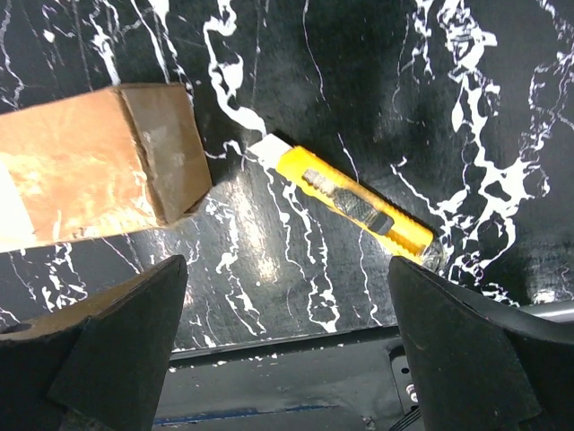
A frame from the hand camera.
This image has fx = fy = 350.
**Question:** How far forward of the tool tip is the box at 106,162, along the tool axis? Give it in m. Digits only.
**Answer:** 0.053

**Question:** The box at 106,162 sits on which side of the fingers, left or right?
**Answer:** left

